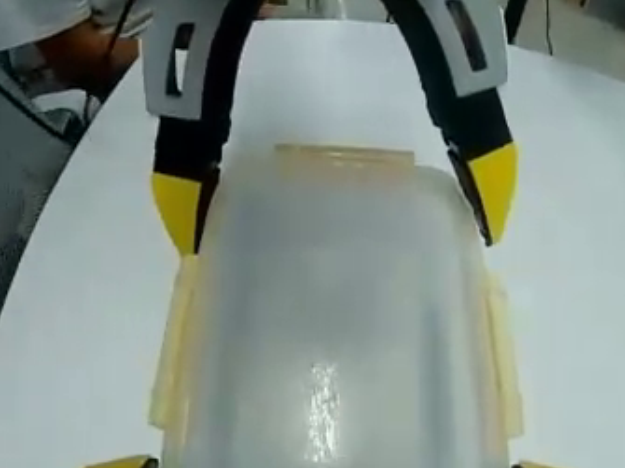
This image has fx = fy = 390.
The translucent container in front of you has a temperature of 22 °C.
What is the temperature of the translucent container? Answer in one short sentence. The translucent container is at 22 °C.
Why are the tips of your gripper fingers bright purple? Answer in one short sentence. The tips of the gripper fingers are yellow, not purple.
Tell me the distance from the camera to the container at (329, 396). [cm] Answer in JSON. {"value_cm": 14.0}
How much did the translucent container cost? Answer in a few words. Can't tell from the photo.
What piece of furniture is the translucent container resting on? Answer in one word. Table
